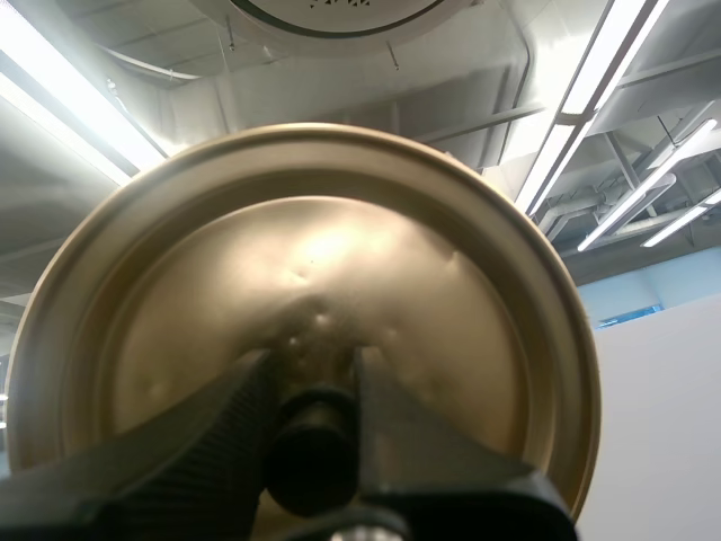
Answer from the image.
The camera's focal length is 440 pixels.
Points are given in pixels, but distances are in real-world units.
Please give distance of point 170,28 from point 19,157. About 103 cm.
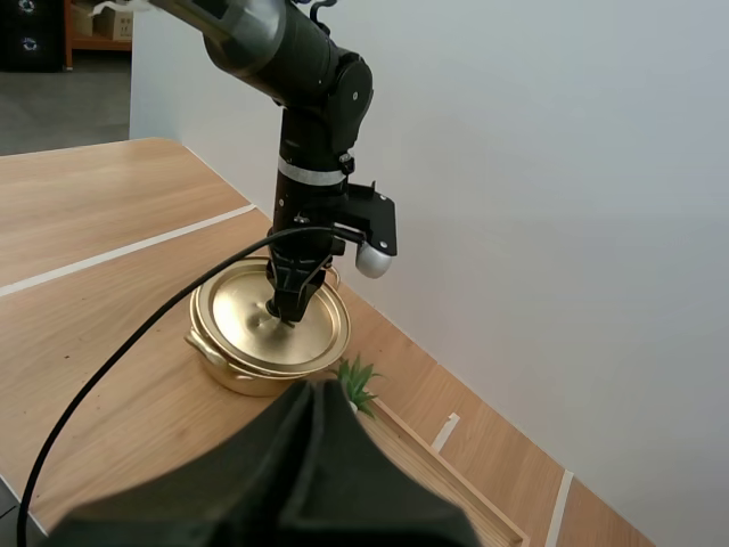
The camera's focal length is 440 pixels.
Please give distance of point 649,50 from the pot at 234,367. About 48 cm.
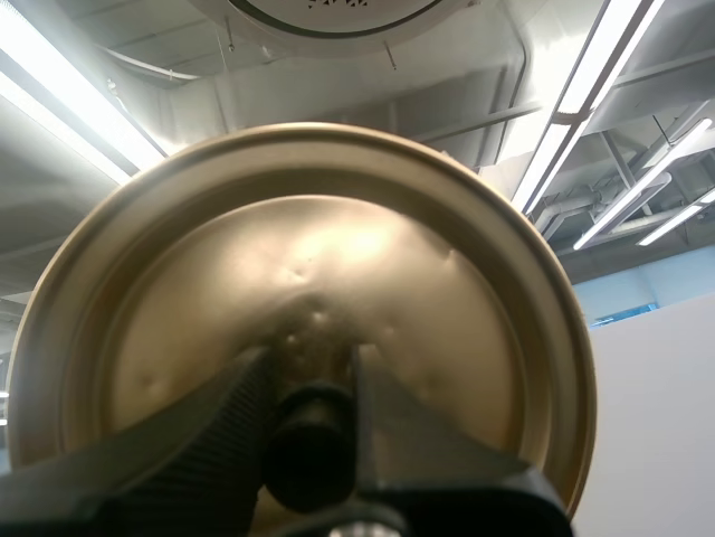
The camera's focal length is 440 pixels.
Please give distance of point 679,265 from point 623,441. About 513 cm.
